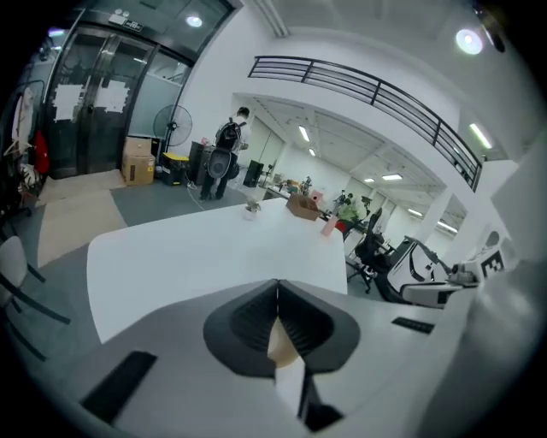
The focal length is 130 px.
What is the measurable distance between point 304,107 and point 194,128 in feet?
8.087

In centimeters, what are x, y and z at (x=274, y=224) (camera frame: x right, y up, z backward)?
(-0.6, -2.8, -62.0)

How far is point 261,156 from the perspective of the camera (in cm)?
547.6

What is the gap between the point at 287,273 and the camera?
37.1 cm

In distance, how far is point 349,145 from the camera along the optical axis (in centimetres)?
342.7

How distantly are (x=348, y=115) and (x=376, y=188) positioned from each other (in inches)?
162.23

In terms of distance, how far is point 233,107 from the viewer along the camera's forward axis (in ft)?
9.147

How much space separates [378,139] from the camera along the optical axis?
2216 mm

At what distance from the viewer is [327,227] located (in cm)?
73.7

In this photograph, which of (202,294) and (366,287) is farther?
(366,287)

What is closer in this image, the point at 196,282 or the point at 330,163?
the point at 196,282

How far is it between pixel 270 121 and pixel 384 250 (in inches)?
217.71

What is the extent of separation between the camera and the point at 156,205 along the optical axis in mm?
1397

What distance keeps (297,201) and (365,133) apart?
3.049 metres

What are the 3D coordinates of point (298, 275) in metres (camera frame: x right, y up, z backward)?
(0.070, -0.178, -0.378)

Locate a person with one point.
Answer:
(229, 138)

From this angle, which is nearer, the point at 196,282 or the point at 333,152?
the point at 196,282

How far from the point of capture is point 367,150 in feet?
9.706
